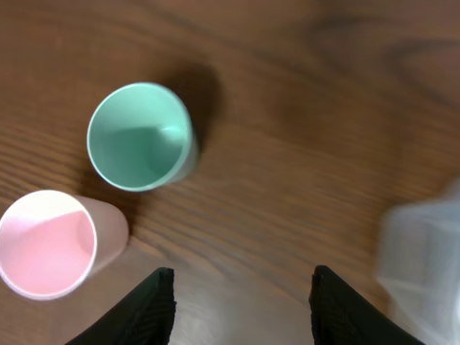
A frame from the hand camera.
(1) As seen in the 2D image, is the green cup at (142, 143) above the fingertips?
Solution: yes
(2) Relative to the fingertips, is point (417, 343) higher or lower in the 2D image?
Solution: lower
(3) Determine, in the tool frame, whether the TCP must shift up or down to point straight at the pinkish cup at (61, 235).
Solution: down
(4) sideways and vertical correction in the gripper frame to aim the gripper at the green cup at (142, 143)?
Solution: 9 cm to the left, then 3 cm down
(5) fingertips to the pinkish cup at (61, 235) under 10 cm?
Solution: no
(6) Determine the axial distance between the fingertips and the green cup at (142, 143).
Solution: approximately 21 cm
